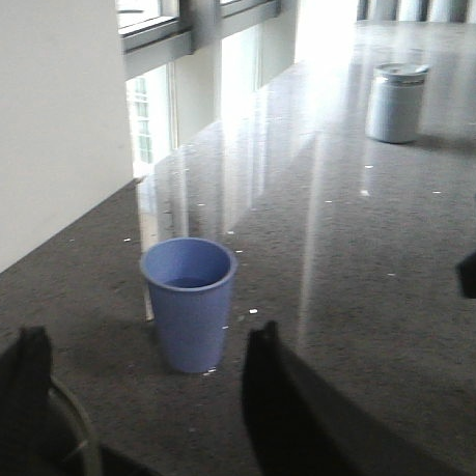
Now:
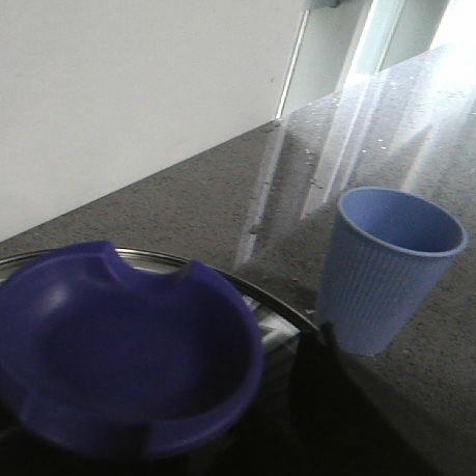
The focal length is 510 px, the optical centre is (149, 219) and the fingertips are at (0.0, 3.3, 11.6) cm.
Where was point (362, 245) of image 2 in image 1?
[160, 292]
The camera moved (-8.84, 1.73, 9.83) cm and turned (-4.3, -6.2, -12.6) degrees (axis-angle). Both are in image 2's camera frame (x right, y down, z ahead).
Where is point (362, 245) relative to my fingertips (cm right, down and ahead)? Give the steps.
Match in image 1: (160, 292)
Lens distortion: small
Without the rotation = (160, 292) rotated by (4.3, 6.2, 12.6) degrees = (203, 261)
Parallax in x = 203 − 362 = -159 px
Pixels from centre = 203 − 149 = 54 px
Depth = (focal length × move right − pixels from centre × move ahead) / parallax = (510 × (-8.84) − 54 × 9.83) / (-159) = (-4508.4 − 530.82) / (-159) = -5039.22 / (-159) = 31.7 cm
Right of the camera = (x − centre x) × depth / focal length = (362 − 149) × 31.7 / 510 = 13.2 cm
Down from the camera = (y − centre y) × depth / focal length = (245 − 219) × 31.7 / 510 = 1.6 cm
From the fingertips = (right, down, depth) − fingertips = (13.2, 1.6, 31.7) − (0.0, 3.3, 11.6) = (13.2, -1.7, 20.1) cm
Between the fingers? no
